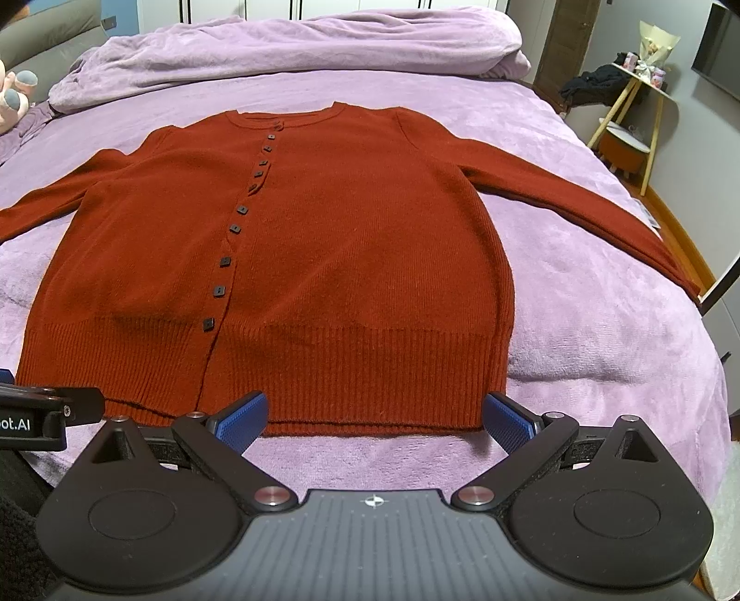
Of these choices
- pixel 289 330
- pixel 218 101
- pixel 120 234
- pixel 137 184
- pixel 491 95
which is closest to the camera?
pixel 289 330

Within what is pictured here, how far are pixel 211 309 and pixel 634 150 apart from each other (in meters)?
2.235

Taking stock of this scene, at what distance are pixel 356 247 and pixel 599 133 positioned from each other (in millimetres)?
2016

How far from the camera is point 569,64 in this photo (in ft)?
7.006

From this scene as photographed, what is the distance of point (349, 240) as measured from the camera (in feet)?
0.934

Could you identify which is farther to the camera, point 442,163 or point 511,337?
point 442,163

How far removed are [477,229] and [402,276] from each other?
0.094m

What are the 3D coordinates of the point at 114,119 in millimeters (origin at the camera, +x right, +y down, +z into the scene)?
(-608, -454, 538)

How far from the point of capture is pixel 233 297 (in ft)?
0.805

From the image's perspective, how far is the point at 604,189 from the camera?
1.414ft

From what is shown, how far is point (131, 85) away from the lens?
643mm

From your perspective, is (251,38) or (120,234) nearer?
(120,234)

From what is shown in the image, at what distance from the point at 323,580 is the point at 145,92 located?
3.587 ft

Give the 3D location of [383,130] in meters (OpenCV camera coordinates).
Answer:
(0.012, -0.259, 0.441)

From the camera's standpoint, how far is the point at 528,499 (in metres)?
0.052

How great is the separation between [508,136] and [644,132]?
6.138 ft

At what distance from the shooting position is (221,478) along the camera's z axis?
0.060 metres

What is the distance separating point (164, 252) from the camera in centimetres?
26.4

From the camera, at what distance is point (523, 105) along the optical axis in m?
0.636

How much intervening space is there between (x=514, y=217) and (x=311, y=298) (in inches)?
9.16

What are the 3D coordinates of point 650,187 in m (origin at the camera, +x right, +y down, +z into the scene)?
(1.669, -0.762, 1.489)

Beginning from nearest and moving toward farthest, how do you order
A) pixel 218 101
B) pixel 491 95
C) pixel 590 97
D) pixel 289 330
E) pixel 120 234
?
pixel 289 330
pixel 120 234
pixel 218 101
pixel 491 95
pixel 590 97

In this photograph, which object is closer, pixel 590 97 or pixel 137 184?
pixel 137 184
